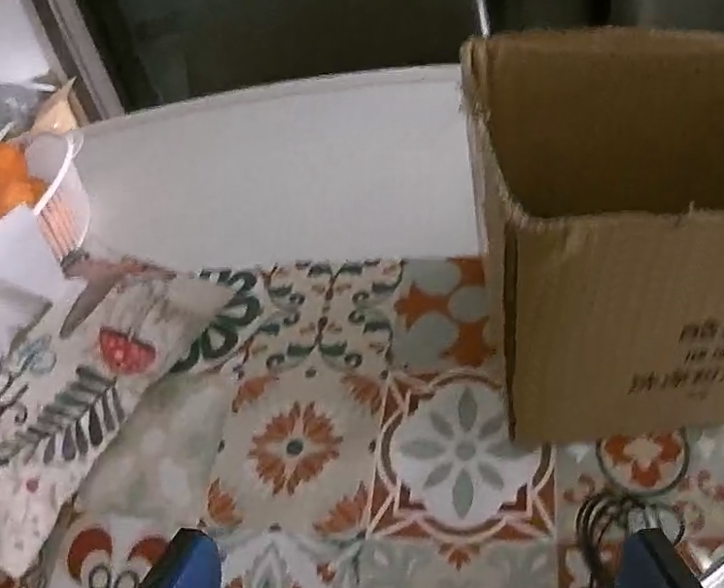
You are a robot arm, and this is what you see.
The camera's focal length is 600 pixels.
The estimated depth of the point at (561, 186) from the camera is 33.8 centimeters.
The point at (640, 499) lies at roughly 25.6 centimeters from the camera.
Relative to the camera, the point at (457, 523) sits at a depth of 27.1 centimeters.
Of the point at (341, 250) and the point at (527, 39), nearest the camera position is the point at (527, 39).
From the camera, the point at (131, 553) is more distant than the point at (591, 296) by 9.5 centimeters.
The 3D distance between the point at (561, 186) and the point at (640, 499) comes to 18.5 centimeters.
